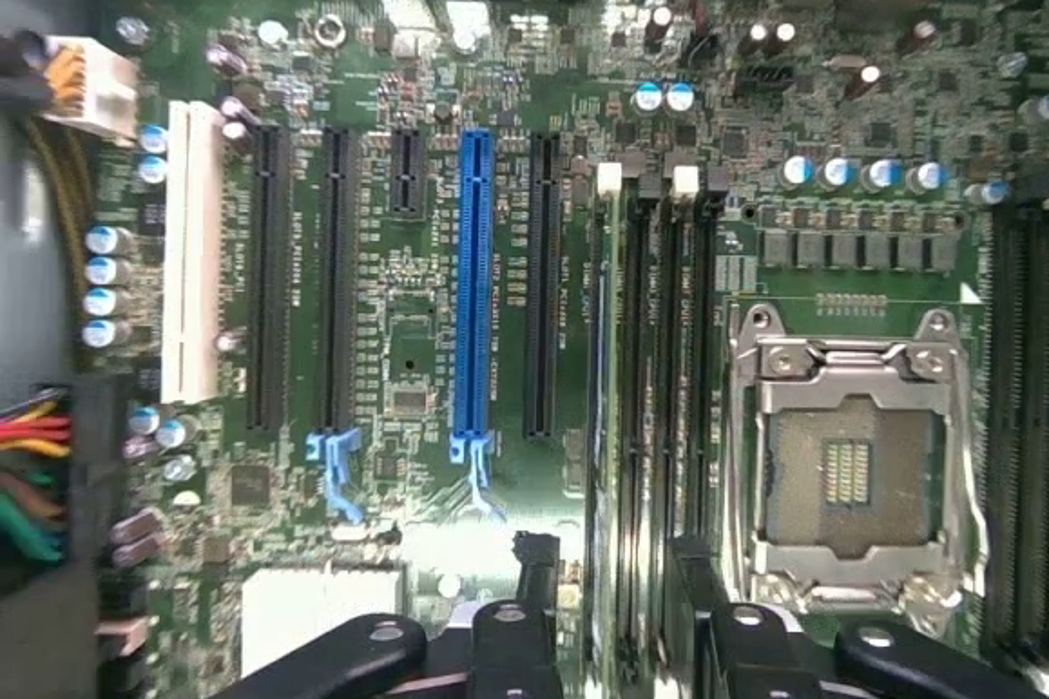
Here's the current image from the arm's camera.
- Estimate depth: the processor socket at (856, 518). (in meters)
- Its depth is about 0.22 m.
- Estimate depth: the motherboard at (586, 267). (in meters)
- Its depth is about 0.22 m.
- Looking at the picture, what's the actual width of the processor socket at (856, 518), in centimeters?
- It measures about 8 cm.
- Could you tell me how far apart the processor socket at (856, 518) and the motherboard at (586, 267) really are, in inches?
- That's roughly 5 in.
